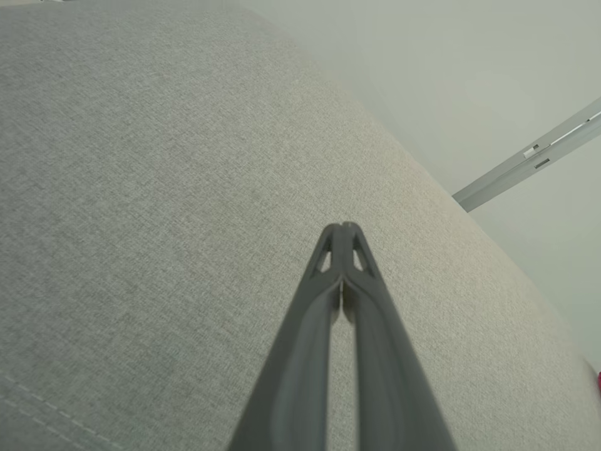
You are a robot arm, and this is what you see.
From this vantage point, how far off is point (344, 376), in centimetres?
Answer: 19.8
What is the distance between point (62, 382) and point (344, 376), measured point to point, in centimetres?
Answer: 14.6
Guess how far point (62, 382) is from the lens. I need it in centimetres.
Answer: 13.6
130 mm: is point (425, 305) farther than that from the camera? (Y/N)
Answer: Y
